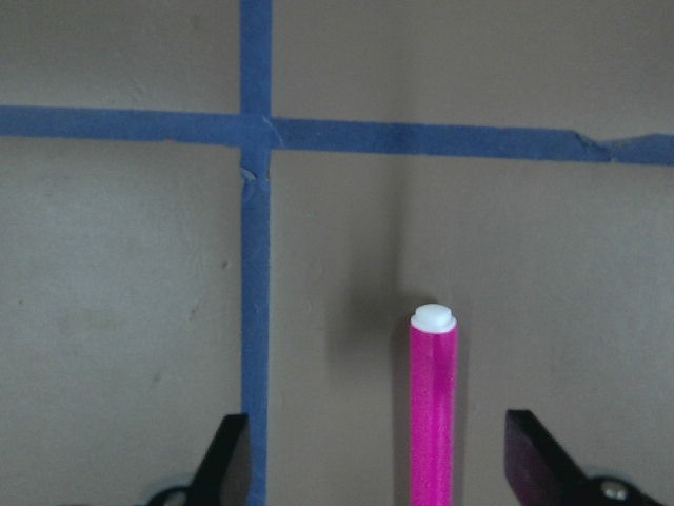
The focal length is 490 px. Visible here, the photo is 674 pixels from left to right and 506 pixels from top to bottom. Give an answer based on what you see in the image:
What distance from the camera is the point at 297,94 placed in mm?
157

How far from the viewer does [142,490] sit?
197 millimetres

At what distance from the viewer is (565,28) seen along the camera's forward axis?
0.491ft

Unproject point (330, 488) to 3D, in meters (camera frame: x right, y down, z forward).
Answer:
(-0.004, 0.093, 0.194)

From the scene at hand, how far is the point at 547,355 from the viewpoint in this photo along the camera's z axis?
176mm

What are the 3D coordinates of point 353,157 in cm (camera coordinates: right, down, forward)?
(0.5, -3.1, 16.1)

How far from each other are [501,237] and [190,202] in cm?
10.7

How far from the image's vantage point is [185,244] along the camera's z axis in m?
0.171

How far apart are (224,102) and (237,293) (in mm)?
65

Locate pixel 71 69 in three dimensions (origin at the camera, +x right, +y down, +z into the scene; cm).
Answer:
(-8.7, -5.9, 15.8)

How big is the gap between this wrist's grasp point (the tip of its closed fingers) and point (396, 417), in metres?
0.027

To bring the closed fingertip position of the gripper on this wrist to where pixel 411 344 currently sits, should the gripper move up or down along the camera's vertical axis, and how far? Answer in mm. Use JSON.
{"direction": "up", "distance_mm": 25}

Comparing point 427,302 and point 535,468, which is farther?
point 427,302

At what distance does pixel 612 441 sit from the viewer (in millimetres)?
184

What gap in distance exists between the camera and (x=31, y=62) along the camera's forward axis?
15.7 cm

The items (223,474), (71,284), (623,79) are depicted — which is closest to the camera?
(223,474)

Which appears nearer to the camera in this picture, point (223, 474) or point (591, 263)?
point (223, 474)

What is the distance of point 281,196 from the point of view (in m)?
0.165

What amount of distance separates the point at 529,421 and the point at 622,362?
0.201 ft

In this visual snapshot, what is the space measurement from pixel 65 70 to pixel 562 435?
8.52 inches

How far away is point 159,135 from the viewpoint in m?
0.162

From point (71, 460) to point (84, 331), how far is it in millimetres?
57

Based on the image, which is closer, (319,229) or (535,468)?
(535,468)

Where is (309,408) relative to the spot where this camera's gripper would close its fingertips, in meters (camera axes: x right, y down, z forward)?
(-0.023, 0.001, 0.025)

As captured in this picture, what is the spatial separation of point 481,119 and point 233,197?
0.085m

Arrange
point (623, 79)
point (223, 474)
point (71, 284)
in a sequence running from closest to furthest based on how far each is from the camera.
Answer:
point (223, 474), point (623, 79), point (71, 284)

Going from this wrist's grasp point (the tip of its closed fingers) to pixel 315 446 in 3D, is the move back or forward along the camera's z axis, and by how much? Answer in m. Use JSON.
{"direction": "forward", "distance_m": 0.029}
